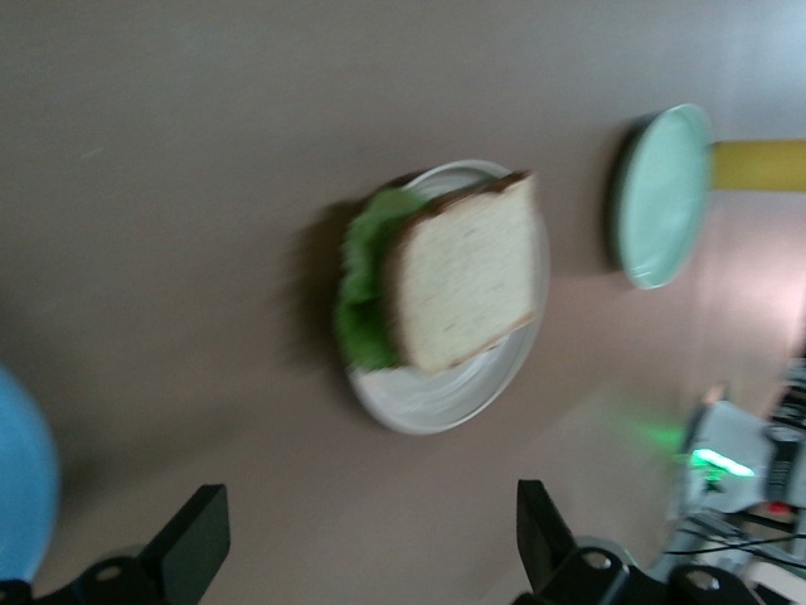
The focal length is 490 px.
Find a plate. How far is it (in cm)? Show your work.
Position in the image: (661, 189)
Opposite edges: (644, 287), (676, 107)
Size in the image = √((676 − 644)² + (287 − 107)²) = 183 px
Physical size ≈ 19.5 cm
Depth = focal length × physical size ÷ size in the image = 490 × 19.5 ÷ 183 = 52.2 cm
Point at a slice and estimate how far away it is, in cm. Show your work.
Position in the image: (460, 267)
Opposite edges: (459, 191), (461, 361)
Size in the image = √((461 − 459)² + (361 − 191)²) = 170 px
Physical size ≈ 11.2 cm
Depth = focal length × physical size ÷ size in the image = 490 × 11.2 ÷ 170 = 32.3 cm
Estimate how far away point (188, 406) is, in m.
0.267
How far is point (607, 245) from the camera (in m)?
0.525
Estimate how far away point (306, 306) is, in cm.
30.3
